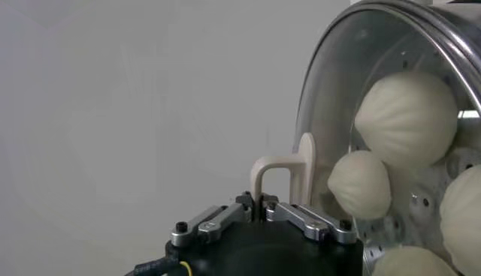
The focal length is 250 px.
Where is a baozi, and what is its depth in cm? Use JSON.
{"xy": [406, 117], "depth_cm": 17.0}
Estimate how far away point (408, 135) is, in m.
0.172
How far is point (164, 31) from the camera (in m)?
0.515
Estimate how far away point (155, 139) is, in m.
0.534
